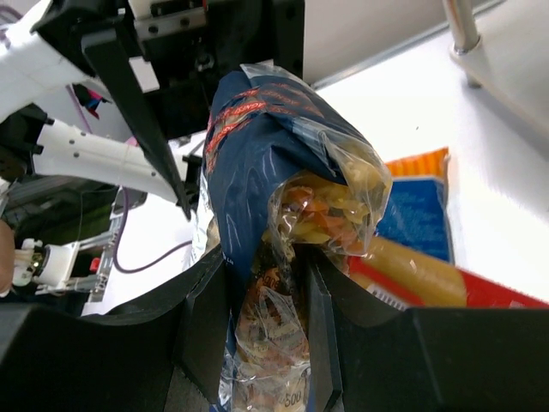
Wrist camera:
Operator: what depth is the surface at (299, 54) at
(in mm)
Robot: The distance between the camera and the surface at (299, 54) comes out to 228 mm.
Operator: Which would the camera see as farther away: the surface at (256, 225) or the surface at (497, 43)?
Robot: Comparing how far the surface at (256, 225) and the surface at (497, 43) are from the camera, the farther is the surface at (497, 43).
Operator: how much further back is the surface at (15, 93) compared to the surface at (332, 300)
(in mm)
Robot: The camera's distance to the surface at (15, 93) is greater than its distance to the surface at (332, 300) by 255 mm.
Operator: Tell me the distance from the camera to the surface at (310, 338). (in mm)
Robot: The camera depth at the surface at (310, 338) is 107 mm.
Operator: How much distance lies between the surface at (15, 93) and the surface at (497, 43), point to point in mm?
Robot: The estimated distance from the surface at (497, 43) to the surface at (15, 93) is 522 mm.
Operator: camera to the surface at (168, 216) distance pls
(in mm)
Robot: The depth of the surface at (168, 216) is 793 mm.
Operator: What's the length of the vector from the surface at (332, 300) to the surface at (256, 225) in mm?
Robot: Between the surface at (332, 300) and the surface at (256, 225), the distance is 40 mm.
